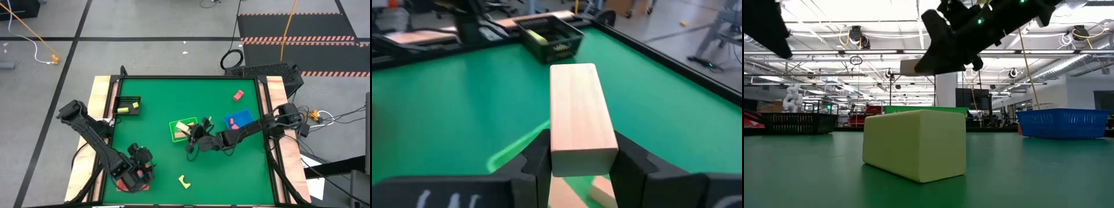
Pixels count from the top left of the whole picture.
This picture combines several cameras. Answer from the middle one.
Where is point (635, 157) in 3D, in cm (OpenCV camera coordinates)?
(2.9, 2.0, 7.0)

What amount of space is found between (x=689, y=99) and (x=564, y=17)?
1.364ft

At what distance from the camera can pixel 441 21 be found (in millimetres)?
2424

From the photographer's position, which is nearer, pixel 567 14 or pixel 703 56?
pixel 567 14

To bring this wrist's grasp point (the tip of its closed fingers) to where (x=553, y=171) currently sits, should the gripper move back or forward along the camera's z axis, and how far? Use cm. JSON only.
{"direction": "back", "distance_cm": 2.0}

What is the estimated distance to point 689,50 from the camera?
7.529 ft

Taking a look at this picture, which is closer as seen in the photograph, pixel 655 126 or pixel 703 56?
pixel 655 126

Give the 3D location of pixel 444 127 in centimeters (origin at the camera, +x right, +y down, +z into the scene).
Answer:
(-16.0, 3.1, 26.2)

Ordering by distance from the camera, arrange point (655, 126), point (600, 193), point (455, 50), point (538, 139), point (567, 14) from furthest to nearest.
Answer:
point (567, 14), point (455, 50), point (655, 126), point (600, 193), point (538, 139)

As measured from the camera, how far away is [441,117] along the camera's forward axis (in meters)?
0.275

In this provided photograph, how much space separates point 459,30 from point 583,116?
42.6cm

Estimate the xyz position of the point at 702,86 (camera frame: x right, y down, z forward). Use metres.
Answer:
(0.287, -0.036, 0.368)

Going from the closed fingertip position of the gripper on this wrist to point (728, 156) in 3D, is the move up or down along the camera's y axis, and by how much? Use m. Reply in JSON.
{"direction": "down", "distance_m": 0.051}

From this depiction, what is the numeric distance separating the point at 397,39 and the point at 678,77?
62.0 cm

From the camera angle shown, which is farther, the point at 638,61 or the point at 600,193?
the point at 638,61

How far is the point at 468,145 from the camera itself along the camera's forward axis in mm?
242

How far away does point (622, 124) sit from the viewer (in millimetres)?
283

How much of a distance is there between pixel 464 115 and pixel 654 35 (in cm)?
289.9

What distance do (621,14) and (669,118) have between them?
3313mm

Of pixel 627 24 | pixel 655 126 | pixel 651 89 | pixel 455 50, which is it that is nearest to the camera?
pixel 655 126

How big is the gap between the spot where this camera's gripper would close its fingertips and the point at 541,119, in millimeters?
177

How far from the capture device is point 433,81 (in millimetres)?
333

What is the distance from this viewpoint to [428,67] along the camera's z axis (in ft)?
1.192

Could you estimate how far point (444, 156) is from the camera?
0.748ft

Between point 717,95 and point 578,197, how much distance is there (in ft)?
1.128

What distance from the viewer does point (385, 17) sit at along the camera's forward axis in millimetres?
1888

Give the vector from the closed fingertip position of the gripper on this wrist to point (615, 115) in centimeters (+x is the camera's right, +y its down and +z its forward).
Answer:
(8.2, -0.2, 18.8)
